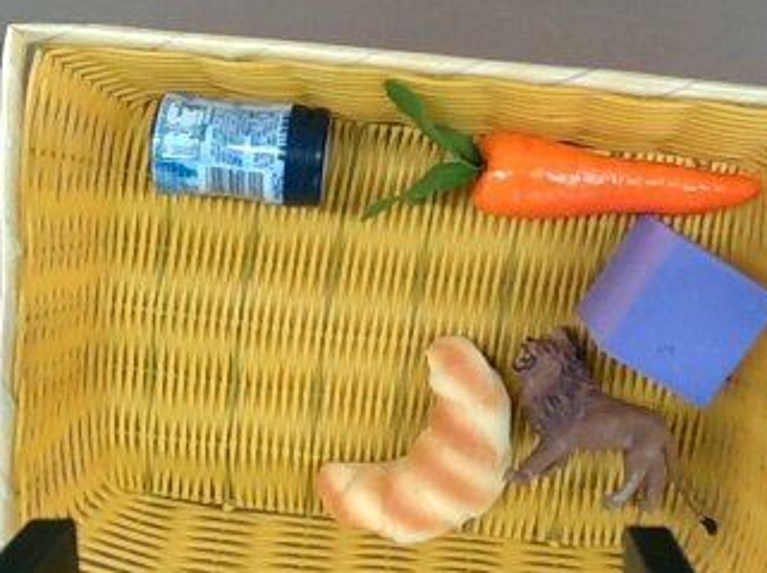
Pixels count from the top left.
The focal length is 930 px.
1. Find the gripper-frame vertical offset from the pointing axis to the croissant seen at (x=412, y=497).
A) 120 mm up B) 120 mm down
B) 120 mm down
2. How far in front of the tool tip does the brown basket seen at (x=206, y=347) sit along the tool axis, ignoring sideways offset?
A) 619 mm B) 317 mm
B) 317 mm
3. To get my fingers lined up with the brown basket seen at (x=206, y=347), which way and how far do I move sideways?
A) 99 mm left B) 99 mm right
A) 99 mm left
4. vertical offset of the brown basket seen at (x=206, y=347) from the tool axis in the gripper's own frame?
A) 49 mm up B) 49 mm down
B) 49 mm down
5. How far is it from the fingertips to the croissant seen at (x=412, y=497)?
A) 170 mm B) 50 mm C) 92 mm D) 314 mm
D) 314 mm
